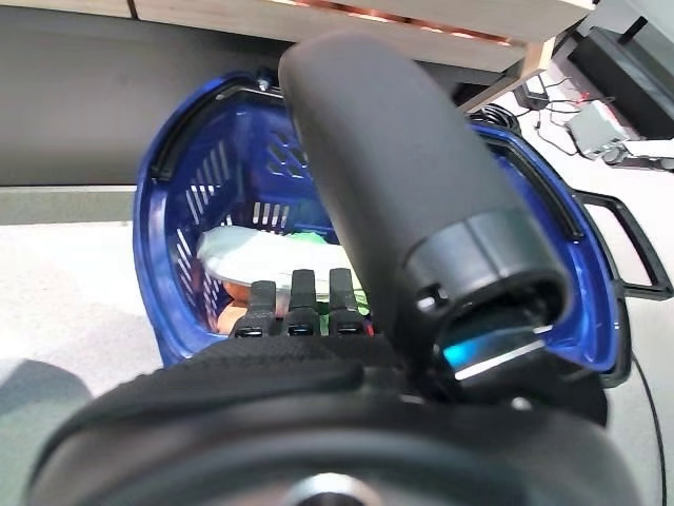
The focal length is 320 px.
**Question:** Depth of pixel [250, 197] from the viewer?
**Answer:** around 436 mm

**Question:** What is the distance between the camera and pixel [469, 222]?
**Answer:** around 50 mm

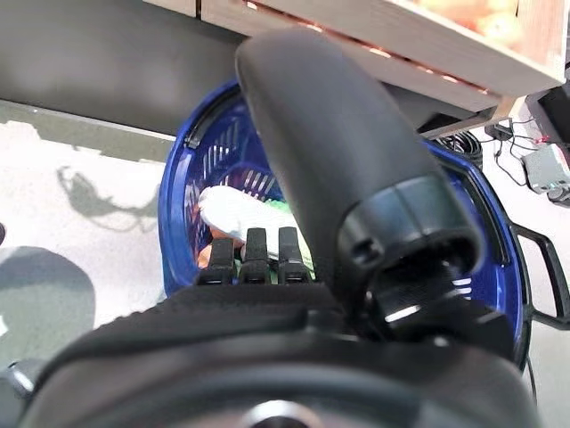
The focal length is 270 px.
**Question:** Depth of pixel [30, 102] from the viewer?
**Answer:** around 551 mm

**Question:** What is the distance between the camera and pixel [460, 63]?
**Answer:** around 326 mm

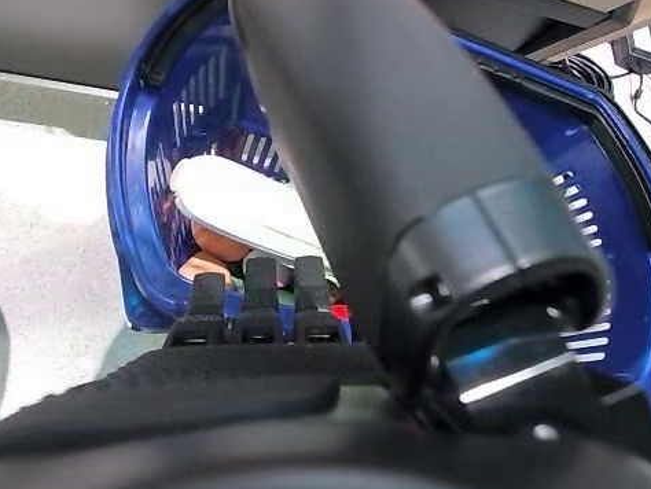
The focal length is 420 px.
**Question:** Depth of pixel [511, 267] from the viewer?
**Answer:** around 48 mm

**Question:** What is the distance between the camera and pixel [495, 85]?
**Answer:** around 400 mm

